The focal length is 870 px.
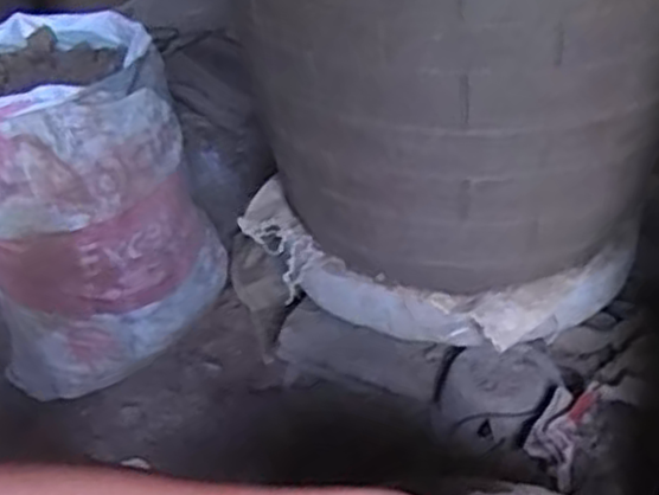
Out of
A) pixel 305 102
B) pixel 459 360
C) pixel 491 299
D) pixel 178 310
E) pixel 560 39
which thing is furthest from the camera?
pixel 178 310

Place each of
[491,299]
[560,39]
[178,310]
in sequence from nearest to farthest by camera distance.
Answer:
[560,39]
[491,299]
[178,310]

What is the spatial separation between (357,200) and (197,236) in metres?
0.379

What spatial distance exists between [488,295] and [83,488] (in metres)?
0.540

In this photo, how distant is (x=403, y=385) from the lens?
958 millimetres

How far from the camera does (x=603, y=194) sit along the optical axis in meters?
0.749

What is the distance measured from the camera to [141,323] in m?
1.054

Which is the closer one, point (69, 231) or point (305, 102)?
point (305, 102)

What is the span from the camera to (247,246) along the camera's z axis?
45.61 inches

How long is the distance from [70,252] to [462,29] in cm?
55.2

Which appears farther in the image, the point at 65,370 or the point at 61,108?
the point at 65,370

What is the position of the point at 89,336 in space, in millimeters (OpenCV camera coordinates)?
(-291, 109, 1059)

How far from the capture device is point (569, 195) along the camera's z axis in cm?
73.1

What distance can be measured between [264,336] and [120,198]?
0.265m

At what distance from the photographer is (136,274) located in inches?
40.11

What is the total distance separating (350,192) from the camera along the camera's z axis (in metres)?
0.760

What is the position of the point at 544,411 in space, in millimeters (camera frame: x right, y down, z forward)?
(202, 154, 817)

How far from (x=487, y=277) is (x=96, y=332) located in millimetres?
504

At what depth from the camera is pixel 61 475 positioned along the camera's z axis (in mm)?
315

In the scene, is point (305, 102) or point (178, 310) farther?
point (178, 310)

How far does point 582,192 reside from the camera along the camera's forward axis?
73.2cm

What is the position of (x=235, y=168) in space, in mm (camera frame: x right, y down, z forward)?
(-147, -123, 1367)

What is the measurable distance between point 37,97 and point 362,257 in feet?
1.256
